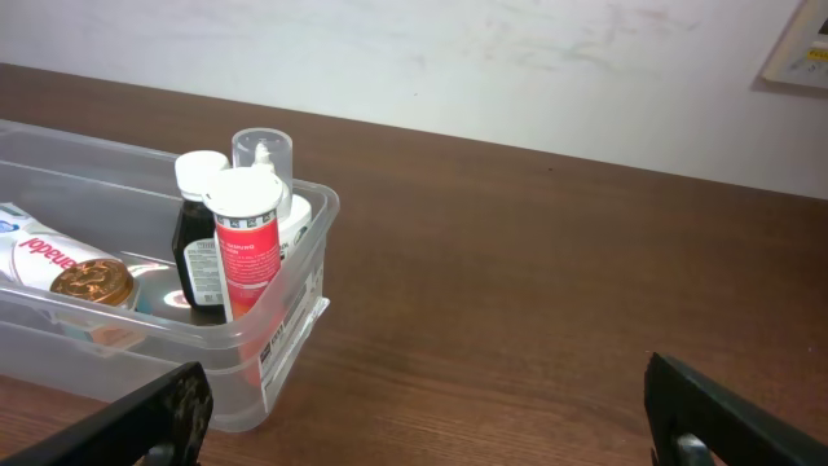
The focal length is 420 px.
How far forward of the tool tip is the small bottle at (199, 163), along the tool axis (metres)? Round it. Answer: 0.17 metres
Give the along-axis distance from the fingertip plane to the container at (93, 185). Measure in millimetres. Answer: 220 millimetres
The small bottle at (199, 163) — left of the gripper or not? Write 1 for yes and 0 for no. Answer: 1
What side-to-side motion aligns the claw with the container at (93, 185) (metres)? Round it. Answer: 0.24 metres left
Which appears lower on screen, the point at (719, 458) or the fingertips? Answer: the point at (719, 458)
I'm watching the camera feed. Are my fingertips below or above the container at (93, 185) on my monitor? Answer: below
